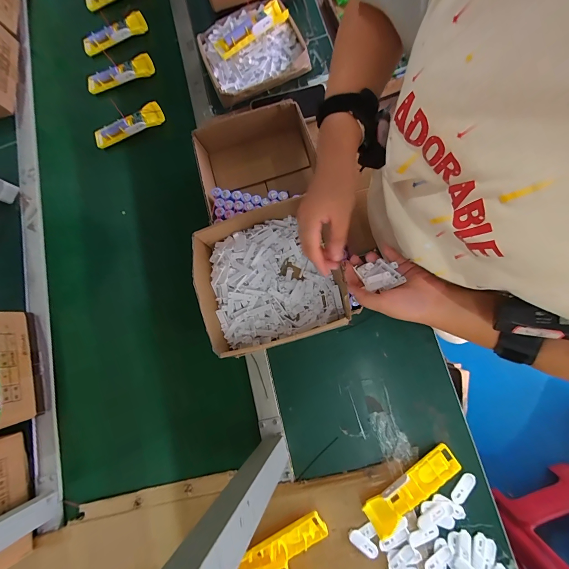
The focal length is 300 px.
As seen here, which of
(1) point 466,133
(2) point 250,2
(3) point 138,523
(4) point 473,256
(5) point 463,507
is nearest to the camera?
(1) point 466,133

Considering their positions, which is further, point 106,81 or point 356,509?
point 106,81

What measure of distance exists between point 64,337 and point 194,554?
28.77 inches

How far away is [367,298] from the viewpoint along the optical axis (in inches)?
14.40

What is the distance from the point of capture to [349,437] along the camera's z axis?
0.515m

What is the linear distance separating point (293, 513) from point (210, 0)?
1004mm

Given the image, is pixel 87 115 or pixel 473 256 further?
pixel 87 115

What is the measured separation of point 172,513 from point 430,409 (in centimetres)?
47.3

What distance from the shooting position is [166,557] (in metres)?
0.529

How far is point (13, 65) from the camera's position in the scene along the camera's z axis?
787 mm

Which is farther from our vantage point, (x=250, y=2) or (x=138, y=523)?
(x=250, y=2)

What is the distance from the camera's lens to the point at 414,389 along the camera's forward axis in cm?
50.0

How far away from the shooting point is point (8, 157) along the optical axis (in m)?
0.785

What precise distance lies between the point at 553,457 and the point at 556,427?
0.102 m

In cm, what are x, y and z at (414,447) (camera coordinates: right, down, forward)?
(21.6, 26.7, 49.1)

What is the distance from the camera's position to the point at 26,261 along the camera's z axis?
71.0 cm

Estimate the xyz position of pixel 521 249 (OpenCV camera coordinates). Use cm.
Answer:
(16.7, -2.5, 19.7)

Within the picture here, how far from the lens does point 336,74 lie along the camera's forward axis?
32.9cm

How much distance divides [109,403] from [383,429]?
0.701 meters

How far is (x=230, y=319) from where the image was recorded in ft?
1.582

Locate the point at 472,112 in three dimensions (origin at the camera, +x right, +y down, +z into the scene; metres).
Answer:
(0.128, -0.118, 0.189)

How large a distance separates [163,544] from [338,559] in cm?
29.1

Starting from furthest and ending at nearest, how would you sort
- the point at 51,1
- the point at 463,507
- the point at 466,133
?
the point at 51,1, the point at 463,507, the point at 466,133
